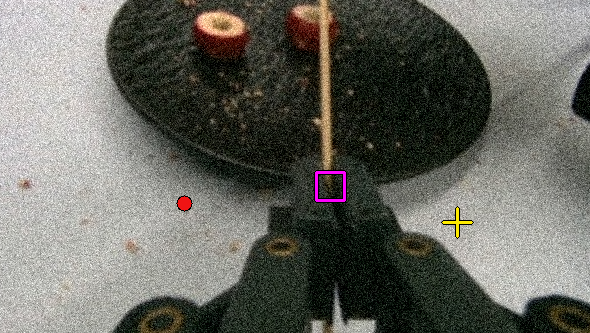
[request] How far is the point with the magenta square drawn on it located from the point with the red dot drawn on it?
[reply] Measured point to point, the point with the magenta square drawn on it and the point with the red dot drawn on it are 0.082 meters apart.
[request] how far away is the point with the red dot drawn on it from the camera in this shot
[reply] The depth at the point with the red dot drawn on it is 0.156 meters.
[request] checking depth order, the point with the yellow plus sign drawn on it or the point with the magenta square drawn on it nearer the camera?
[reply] Of the two, the point with the yellow plus sign drawn on it and the point with the magenta square drawn on it, the one nearest the camera is the point with the magenta square drawn on it.
